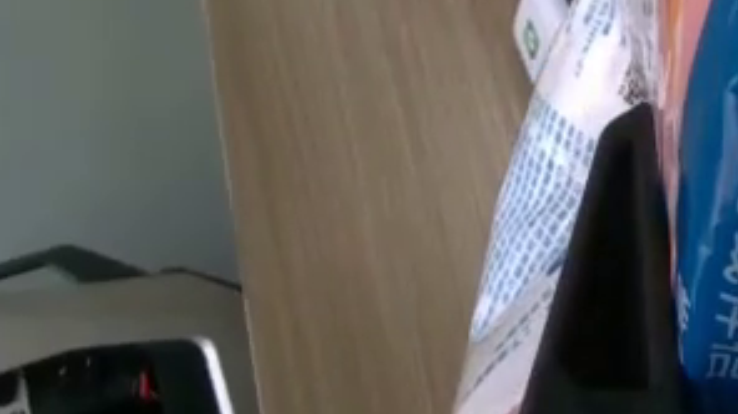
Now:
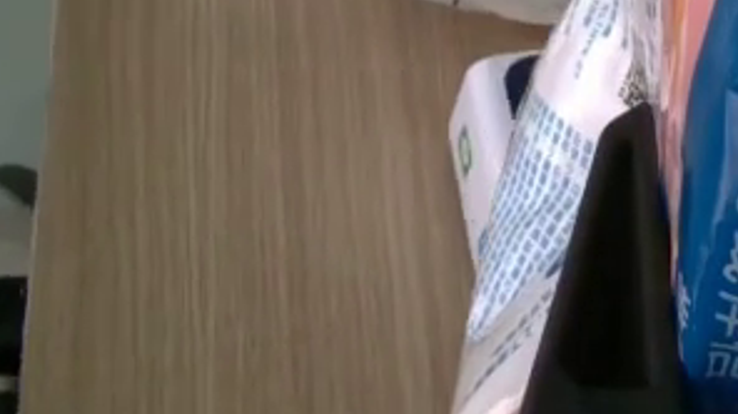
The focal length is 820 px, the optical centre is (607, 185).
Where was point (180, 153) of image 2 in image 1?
[315, 69]
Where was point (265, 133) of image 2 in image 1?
[375, 49]
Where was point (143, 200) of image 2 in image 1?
[294, 104]
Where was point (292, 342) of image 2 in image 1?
[423, 192]
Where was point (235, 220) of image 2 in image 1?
[365, 112]
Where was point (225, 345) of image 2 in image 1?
[374, 198]
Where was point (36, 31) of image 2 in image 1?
[85, 60]
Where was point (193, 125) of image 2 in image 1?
[320, 49]
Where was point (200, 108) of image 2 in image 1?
[323, 36]
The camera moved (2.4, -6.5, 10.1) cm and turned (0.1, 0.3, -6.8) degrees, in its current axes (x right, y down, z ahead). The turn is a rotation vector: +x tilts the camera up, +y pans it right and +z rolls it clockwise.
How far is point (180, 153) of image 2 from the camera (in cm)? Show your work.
In image 1: (315, 69)
Lens distortion: small
With the camera's turn undone = (315, 69) rotated by (-0.1, -0.3, 6.8) degrees = (326, 36)
Shift in x = 326 − 180 = 146 px
Pixels from centre = 326 − 607 = -281 px
Depth = (focal length × move right − pixels from centre × move ahead) / shift = (820 × 2.4 − (-281) × 10.1) / 146 = (1968 − (-2838.1)) / 146 = 4806.1 / 146 = 32.9 cm
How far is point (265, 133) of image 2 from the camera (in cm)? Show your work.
In image 1: (375, 49)
Lens distortion: small
With the camera's turn undone = (375, 49) rotated by (-0.1, -0.3, 6.8) degrees = (388, 23)
Shift in x = 388 − 265 = 123 px
Pixels from centre = 388 − 607 = -219 px
Depth = (focal length × move right − pixels from centre × move ahead) / shift = (820 × 2.4 − (-219) × 10.1) / 123 = (1968 − (-2211.9)) / 123 = 4179.9 / 123 = 34.0 cm
